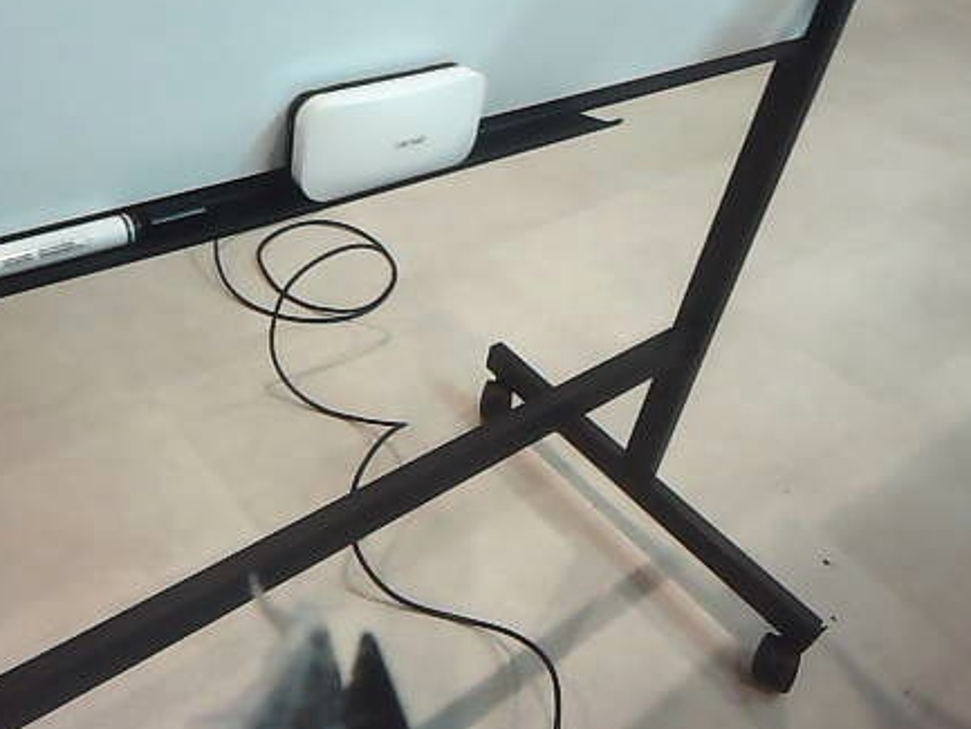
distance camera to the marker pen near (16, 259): 47.9 cm
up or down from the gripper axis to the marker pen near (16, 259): down
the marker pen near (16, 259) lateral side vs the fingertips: left
